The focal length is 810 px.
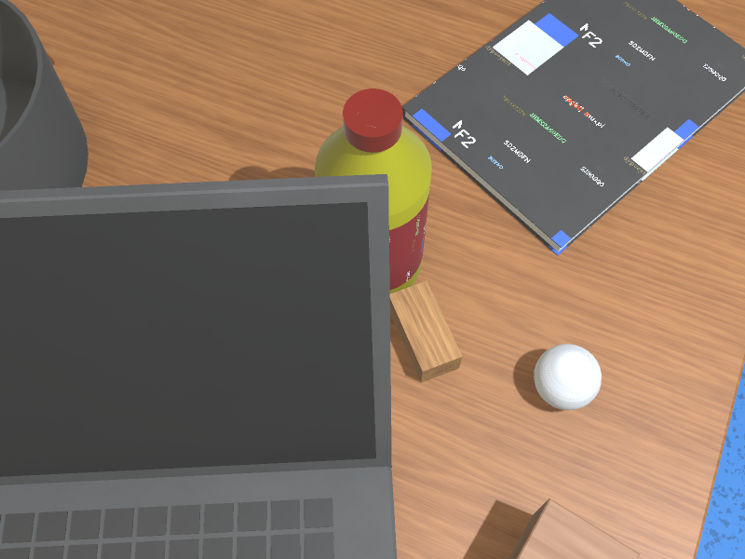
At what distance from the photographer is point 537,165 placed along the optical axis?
563mm

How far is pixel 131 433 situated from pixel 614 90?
16.08 inches

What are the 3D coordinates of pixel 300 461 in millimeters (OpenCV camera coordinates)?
(-42, 105, 466)

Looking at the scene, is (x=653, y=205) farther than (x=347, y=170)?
Yes

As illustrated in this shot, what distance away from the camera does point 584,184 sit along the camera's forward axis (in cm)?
55.6

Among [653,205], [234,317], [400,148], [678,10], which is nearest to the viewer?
[234,317]

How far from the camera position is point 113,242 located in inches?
13.74

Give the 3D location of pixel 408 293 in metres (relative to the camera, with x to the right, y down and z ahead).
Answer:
(0.023, 0.009, 0.511)

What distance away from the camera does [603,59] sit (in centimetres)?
60.4

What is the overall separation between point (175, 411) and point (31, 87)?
31.6cm

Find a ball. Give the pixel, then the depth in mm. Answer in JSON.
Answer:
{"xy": [567, 376], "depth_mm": 469}

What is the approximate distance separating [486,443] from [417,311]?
91mm

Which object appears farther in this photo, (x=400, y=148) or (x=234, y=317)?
(x=400, y=148)

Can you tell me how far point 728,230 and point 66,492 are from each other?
18.04 inches

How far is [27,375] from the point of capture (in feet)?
1.330

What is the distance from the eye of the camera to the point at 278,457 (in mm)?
462

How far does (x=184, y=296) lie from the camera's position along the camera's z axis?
0.373m

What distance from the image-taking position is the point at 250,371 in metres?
0.410
